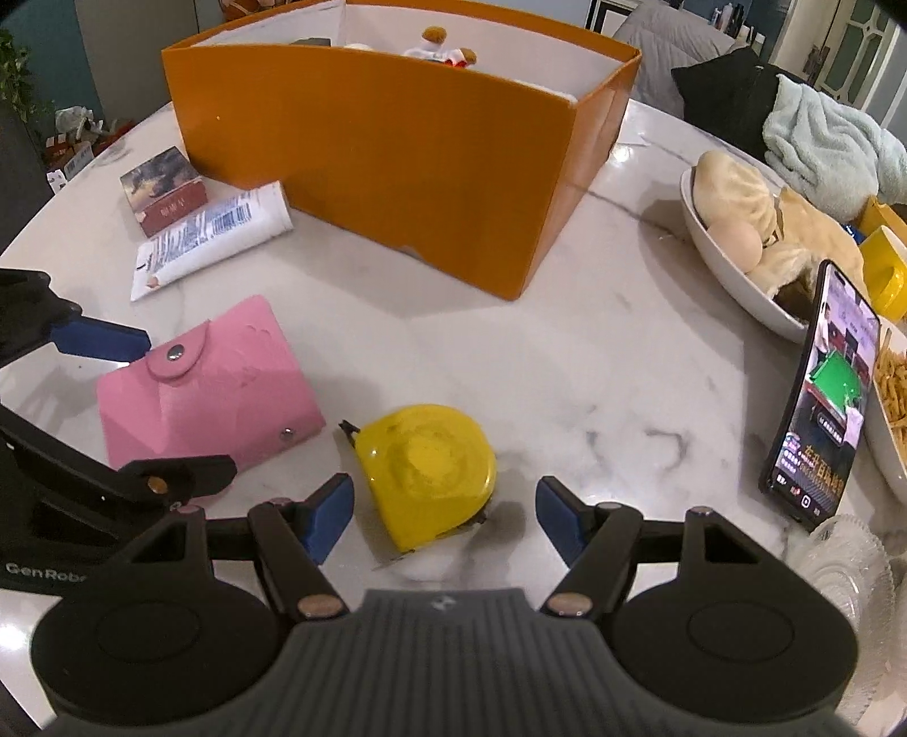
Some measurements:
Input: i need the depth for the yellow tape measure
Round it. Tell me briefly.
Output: Depth: 15 centimeters.
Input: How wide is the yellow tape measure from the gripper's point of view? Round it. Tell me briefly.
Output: Around 5 centimeters across.
